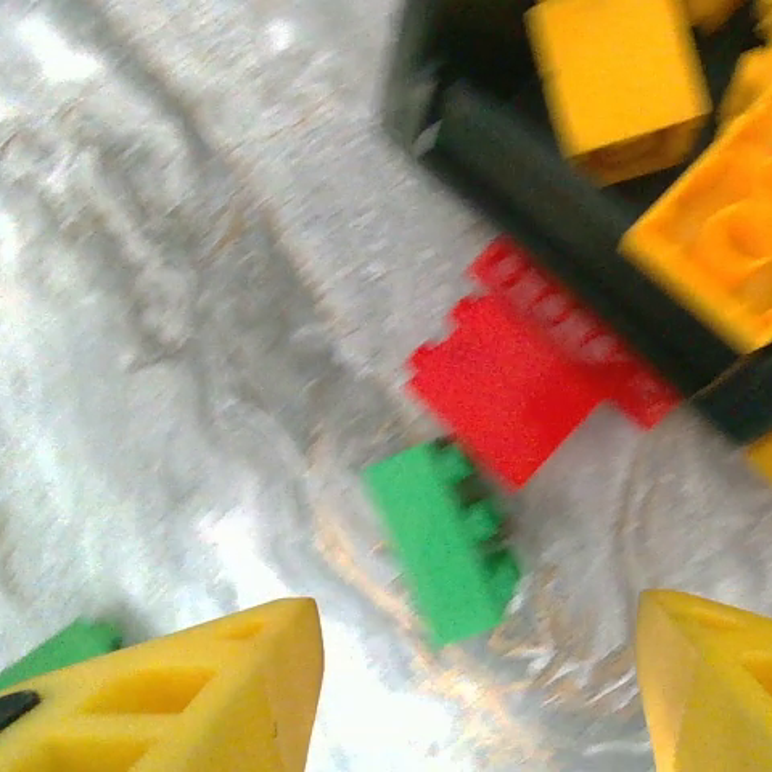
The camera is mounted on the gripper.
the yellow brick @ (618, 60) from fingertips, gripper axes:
3.4 cm right, 7.9 cm up, 9.5 cm forward.
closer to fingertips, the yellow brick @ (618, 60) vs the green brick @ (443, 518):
The green brick.
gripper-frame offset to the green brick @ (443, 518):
0.8 cm left, 2.3 cm down, 5.6 cm forward.
